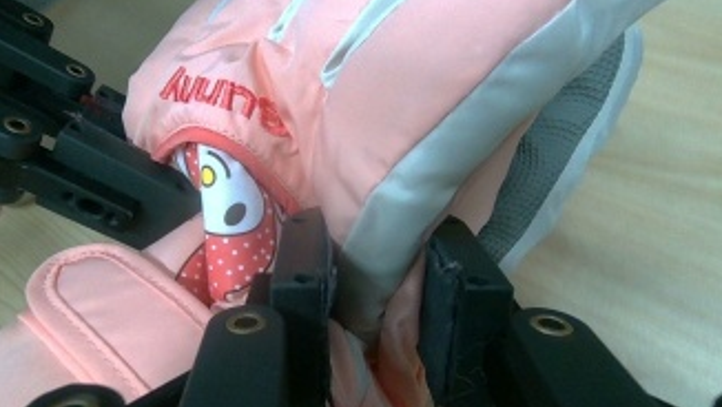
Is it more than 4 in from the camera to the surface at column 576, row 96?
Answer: Yes.
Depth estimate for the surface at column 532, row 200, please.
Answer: The distance from the camera to the surface at column 532, row 200 is 0.122 m.
